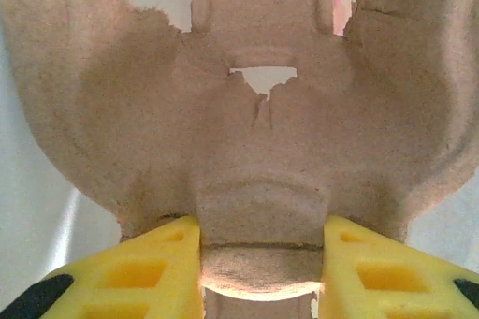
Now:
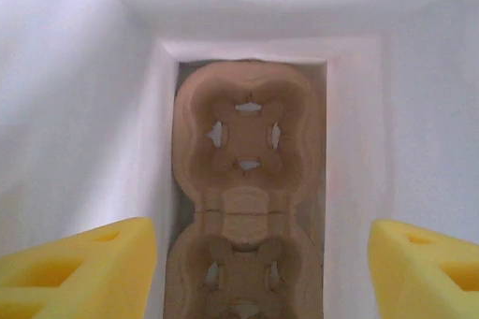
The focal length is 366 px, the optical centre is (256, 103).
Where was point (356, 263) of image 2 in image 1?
hidden
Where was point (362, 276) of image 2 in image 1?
hidden
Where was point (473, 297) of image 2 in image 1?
on the gripper
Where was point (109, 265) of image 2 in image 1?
on the gripper
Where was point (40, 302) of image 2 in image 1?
on the gripper
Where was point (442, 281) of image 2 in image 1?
on the gripper
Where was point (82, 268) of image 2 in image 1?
on the gripper
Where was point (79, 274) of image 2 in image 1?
on the gripper
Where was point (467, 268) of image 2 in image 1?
on the gripper
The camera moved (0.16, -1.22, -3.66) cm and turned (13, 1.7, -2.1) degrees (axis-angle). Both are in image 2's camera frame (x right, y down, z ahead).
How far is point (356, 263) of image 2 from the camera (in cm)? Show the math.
In image 1: hidden, so can't triangulate
Depth: about 20.1 cm
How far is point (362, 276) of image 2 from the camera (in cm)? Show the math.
In image 1: hidden, so can't triangulate
Depth: about 19.3 cm
